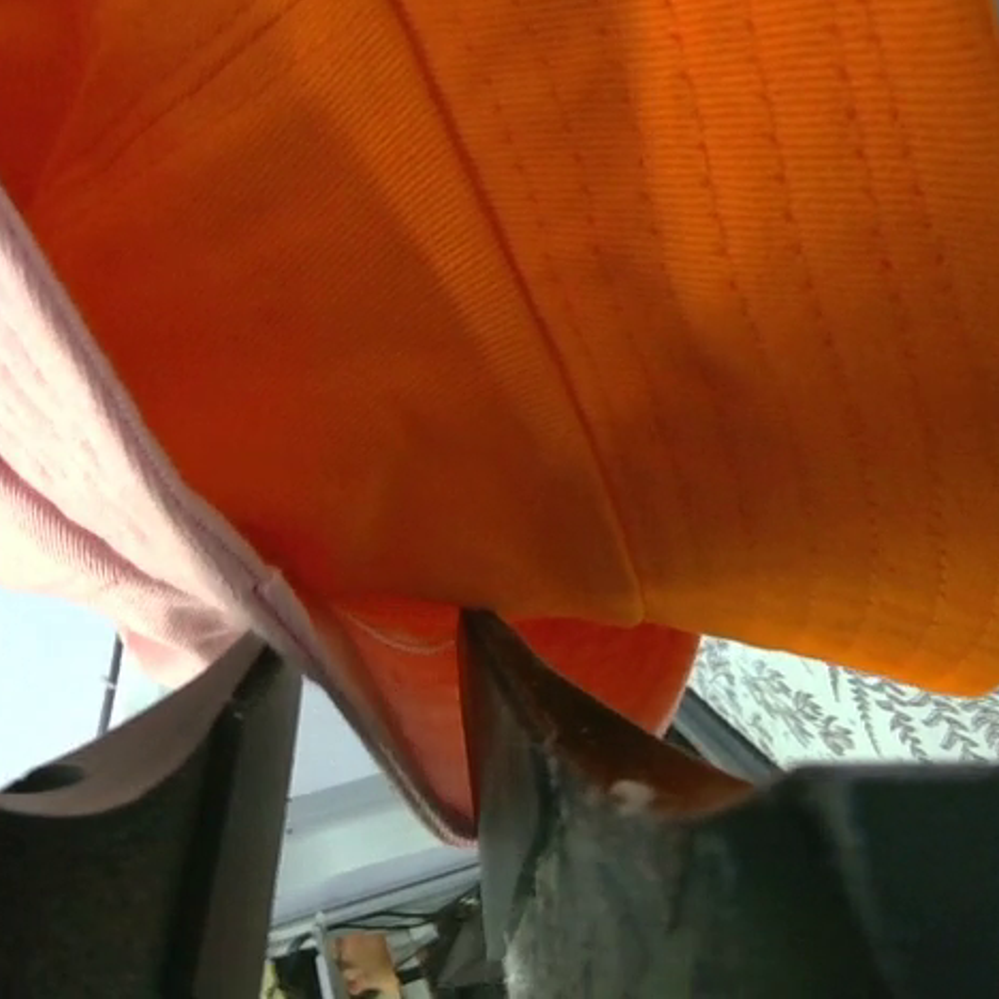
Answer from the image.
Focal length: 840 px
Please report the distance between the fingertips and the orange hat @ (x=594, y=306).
It's 2.6 in.
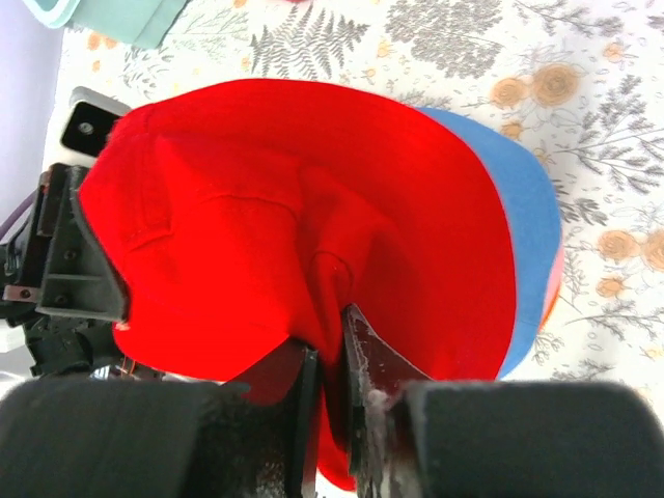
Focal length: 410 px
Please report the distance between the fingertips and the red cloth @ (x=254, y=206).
It's 1.9 in.
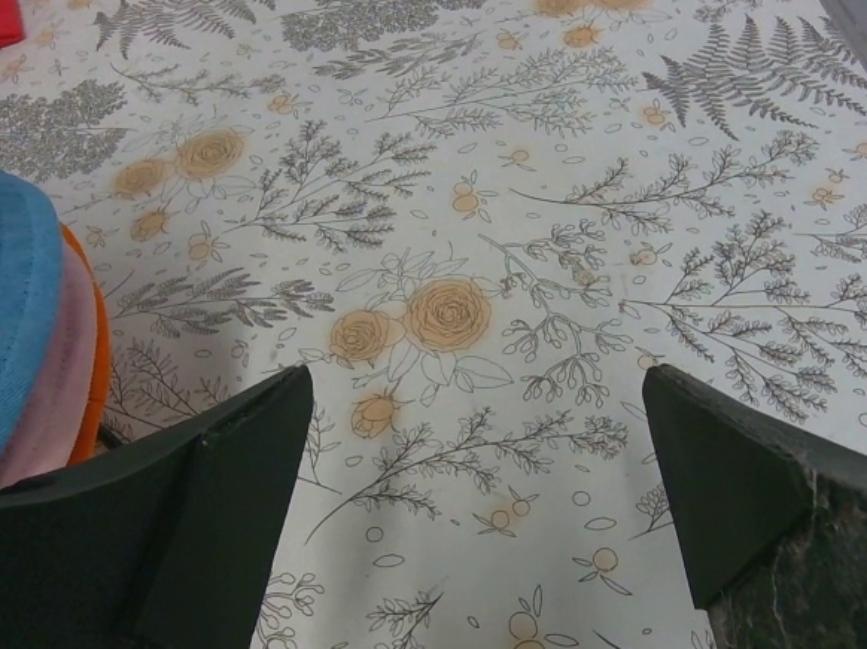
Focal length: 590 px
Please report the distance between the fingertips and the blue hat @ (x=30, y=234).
It's 4.9 in.
